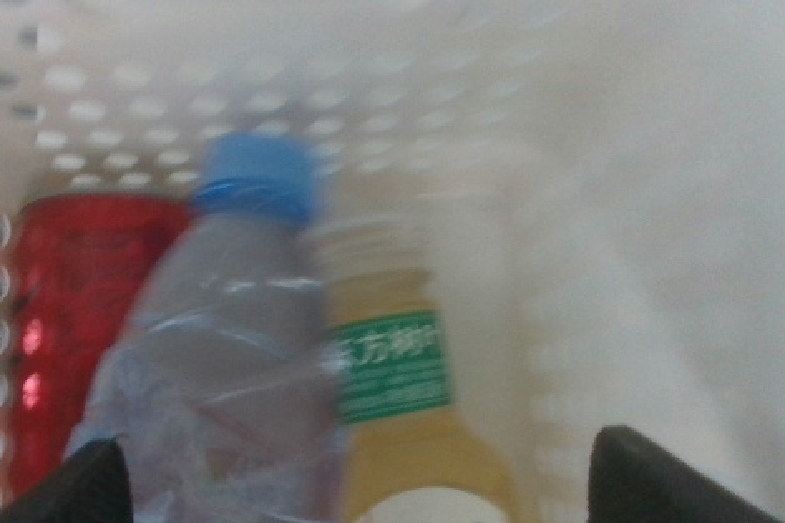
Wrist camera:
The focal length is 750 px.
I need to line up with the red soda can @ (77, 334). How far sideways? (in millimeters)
left: 76 millimeters
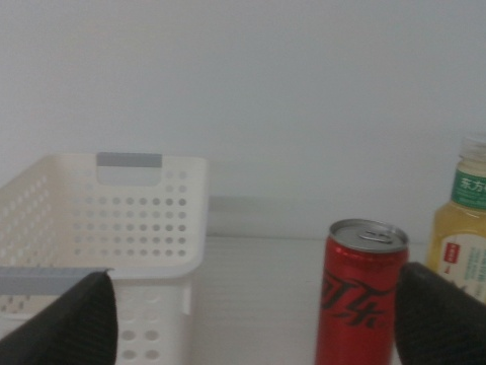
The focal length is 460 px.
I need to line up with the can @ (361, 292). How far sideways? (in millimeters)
right: 76 millimeters
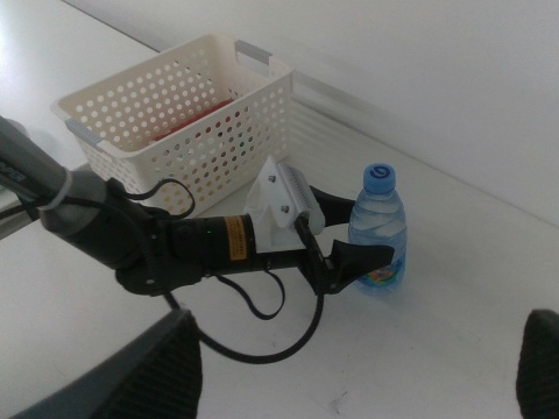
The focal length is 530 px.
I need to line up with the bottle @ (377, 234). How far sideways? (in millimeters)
right: 38 millimeters
